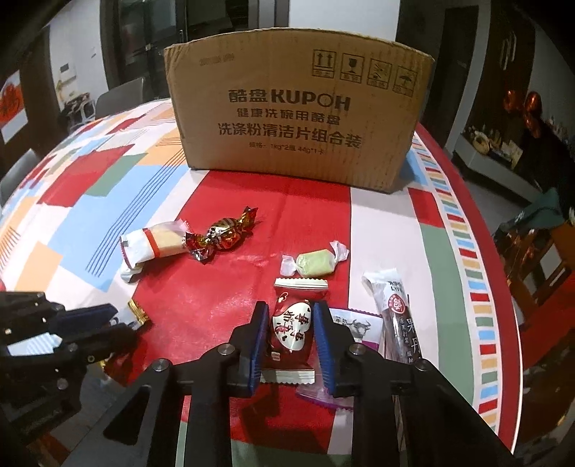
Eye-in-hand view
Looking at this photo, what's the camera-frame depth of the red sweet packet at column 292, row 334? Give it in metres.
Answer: 0.110 metres.
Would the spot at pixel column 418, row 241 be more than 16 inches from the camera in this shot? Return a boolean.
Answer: False
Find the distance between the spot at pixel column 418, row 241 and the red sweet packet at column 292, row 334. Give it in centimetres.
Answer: 14.3 centimetres.
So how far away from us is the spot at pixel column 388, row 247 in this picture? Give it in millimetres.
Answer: 172 millimetres.
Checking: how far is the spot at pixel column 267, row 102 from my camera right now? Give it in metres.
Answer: 0.158 metres.
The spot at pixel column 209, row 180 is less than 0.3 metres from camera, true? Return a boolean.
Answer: True
